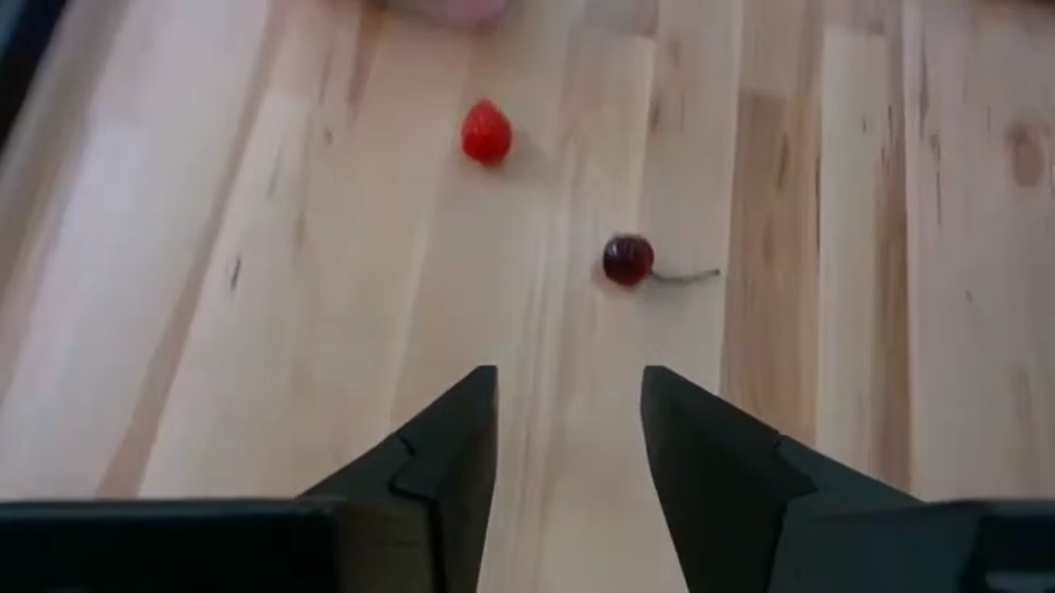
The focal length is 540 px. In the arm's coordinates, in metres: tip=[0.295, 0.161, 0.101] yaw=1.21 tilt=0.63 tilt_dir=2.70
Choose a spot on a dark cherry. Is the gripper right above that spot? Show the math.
Dark cherry: pixel (628, 261)
Spot straight below the gripper: (541, 422)
Offset right in the image ≈ 0.035 m
Offset up in the image ≈ 0.065 m
Image right, in the arm's axes = (cos(yaw), sin(yaw)) = (cos(1.21), sin(1.21)) = (0.353, 0.936)
Image up, in the arm's axes = (-sin(yaw), cos(yaw)) = (-0.936, 0.353)
Move = offset right × image right + offset up × image up = 0.035 × (0.353, 0.936) + 0.065 × (-0.936, 0.353) = (-0.048, 0.056) m
Goal = tip + move = (0.295, 0.161) + (-0.048, 0.056) = (0.247, 0.217) m
Distance to move = √((-0.048)² + 0.056²) = 0.074 m
Lined up (within 0.02 m)? 0.074 ≥ 0.02, so no
